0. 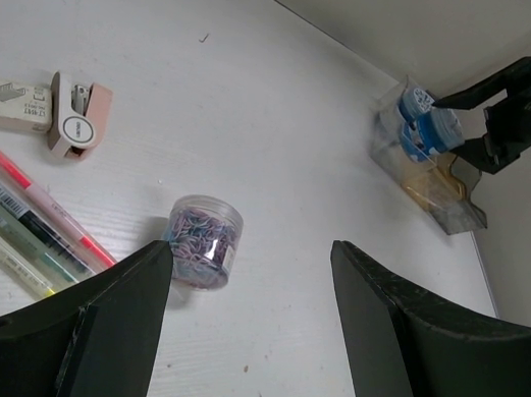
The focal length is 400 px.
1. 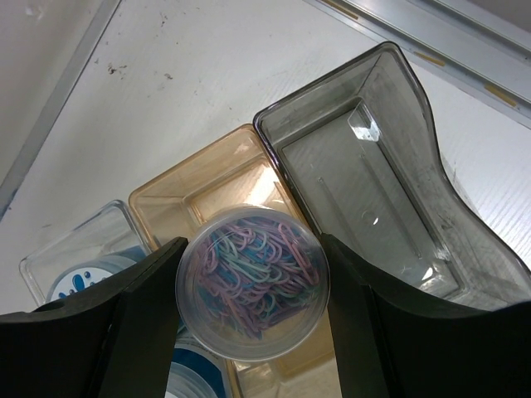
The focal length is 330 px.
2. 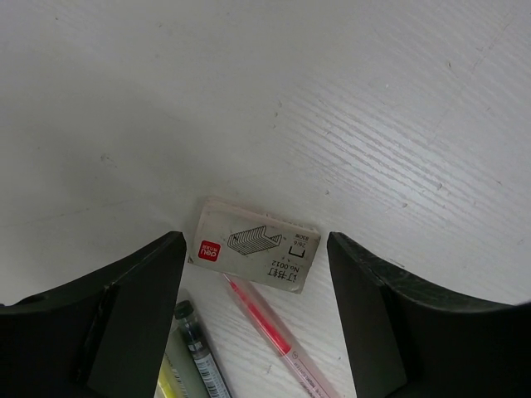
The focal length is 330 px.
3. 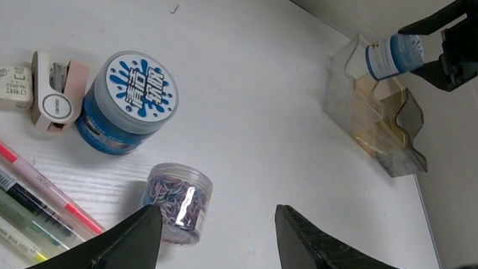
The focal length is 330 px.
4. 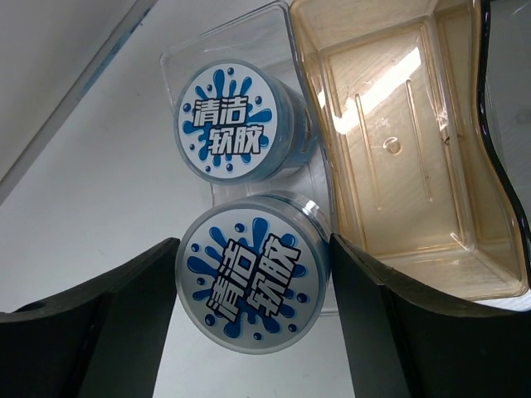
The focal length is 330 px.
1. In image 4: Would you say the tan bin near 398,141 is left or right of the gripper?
Right
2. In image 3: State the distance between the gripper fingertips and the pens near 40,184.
16.9 centimetres
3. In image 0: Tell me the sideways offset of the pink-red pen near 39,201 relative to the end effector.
14.5 centimetres to the left
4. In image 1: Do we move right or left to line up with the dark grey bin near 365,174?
Right
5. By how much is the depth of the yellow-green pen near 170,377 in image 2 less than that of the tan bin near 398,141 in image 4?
5.2 centimetres
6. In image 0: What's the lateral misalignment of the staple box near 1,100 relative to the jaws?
16.9 centimetres to the left
